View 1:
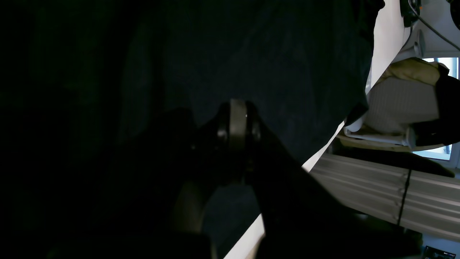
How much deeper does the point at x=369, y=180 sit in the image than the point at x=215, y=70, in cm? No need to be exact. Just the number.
13

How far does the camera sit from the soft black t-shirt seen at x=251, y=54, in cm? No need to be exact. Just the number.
20

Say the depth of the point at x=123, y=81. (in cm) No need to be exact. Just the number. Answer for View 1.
12

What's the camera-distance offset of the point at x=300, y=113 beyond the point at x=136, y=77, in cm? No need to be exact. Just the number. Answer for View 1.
13

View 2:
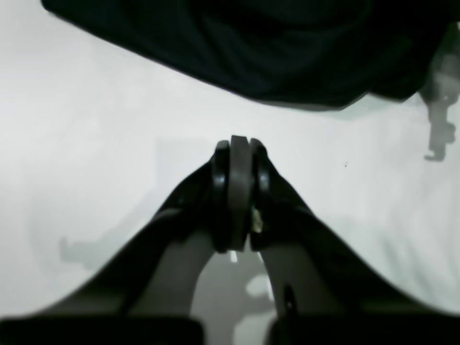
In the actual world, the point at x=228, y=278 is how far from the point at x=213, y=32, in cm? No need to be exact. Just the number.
19

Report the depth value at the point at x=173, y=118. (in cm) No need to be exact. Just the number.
20

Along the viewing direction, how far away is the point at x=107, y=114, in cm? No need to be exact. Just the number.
21

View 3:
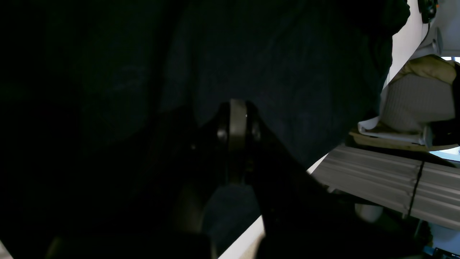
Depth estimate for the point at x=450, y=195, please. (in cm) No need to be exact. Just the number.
24

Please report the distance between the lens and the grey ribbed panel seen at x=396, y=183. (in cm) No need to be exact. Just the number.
29

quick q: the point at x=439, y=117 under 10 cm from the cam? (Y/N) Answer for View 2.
N

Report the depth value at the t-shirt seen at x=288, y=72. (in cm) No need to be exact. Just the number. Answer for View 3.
23

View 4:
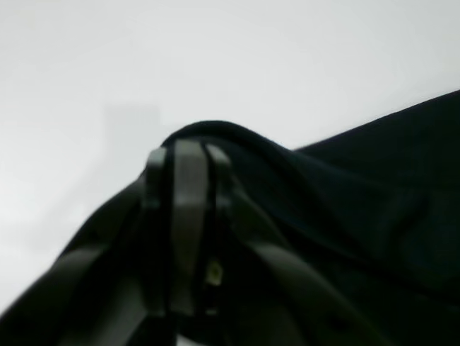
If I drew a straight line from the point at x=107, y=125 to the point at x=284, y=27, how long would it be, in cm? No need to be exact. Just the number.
15

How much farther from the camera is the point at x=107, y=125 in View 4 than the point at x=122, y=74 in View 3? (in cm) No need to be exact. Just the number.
14

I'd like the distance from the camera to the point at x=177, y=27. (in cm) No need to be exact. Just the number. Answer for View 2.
21

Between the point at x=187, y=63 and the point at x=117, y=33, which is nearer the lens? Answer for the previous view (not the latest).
point at x=117, y=33

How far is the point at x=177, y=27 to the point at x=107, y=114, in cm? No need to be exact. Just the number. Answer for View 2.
9

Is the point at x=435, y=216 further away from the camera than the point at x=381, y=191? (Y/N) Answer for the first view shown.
N

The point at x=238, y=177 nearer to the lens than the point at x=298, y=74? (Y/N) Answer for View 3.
Y

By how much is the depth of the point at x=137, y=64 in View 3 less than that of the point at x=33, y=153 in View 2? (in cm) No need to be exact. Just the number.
6

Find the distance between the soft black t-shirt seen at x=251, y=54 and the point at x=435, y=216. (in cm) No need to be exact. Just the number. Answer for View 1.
30

